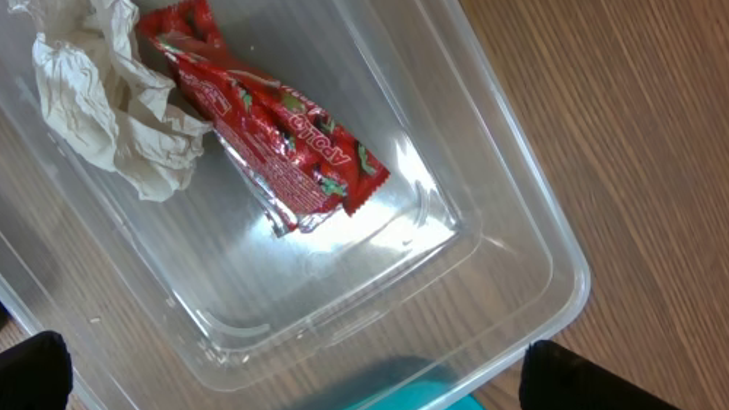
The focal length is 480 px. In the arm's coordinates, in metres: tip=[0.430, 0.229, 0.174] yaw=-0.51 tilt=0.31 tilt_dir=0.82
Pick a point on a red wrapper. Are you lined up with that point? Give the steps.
Red wrapper: pixel (314, 174)
Going straight down, the gripper lands at: (274, 210)
Offset right in the picture ≈ 0.019 m
Offset up in the picture ≈ 0.021 m
Picture right, in the arm's axes = (cos(yaw), sin(yaw)) = (cos(-0.51), sin(-0.51)) = (0.873, -0.488)
Picture up, in the arm's axes = (-sin(yaw), cos(yaw)) = (0.488, 0.873)
Move = offset right · picture right + offset up · picture up = 0.019 · (0.873, -0.488) + 0.021 · (0.488, 0.873) = (0.027, 0.009) m
New position = tip + move = (0.430, 0.229) + (0.027, 0.009) = (0.457, 0.238) m
Distance to move = √(0.027² + 0.009²) = 0.028 m
Lined up (within 0.02 m)? 0.028 ≥ 0.02, so no
